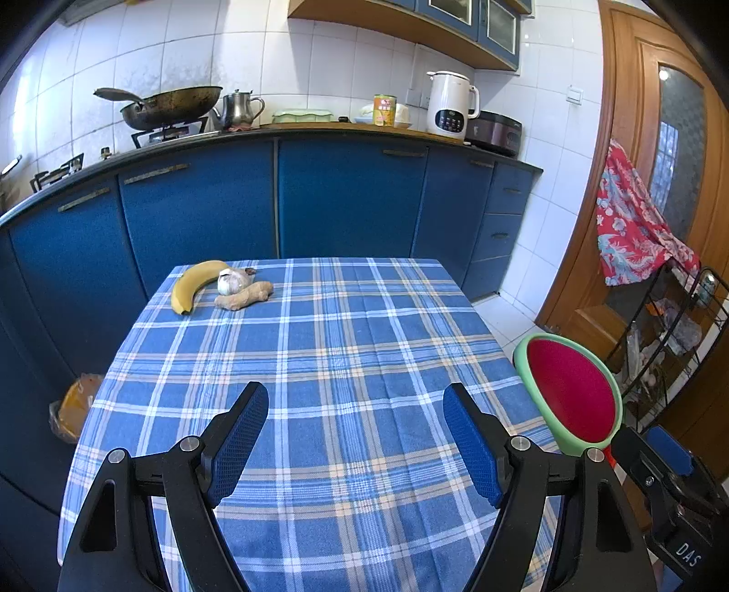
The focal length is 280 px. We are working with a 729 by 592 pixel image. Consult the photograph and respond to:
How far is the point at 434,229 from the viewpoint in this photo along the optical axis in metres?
0.974

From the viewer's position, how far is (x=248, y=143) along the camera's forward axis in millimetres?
517

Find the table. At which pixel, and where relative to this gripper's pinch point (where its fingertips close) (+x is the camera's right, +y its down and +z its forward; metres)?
(346, 364), offset (-0.013, 0.029, 0.200)

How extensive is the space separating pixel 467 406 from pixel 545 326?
156.3cm

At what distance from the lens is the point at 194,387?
0.907 ft

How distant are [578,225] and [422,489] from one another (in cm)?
136.8

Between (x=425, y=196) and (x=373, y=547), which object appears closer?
(x=373, y=547)

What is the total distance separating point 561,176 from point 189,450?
1549mm

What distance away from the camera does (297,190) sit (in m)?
0.649

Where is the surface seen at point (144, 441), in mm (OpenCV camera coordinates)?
(-223, 136, 207)

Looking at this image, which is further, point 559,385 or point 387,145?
point 387,145

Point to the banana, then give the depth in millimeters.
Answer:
[194, 283], 407 millimeters

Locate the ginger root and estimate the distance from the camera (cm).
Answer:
(244, 296), 39.4 cm

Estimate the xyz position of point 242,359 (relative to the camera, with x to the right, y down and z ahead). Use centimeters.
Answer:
(-14.2, 5.9, 32.2)

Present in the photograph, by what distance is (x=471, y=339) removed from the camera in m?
0.381

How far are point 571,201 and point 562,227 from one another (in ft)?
0.491

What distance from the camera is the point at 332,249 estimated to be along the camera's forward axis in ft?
2.649

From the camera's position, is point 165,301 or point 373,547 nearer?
point 373,547

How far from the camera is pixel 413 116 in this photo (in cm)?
115.7

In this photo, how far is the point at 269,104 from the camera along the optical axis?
850 mm
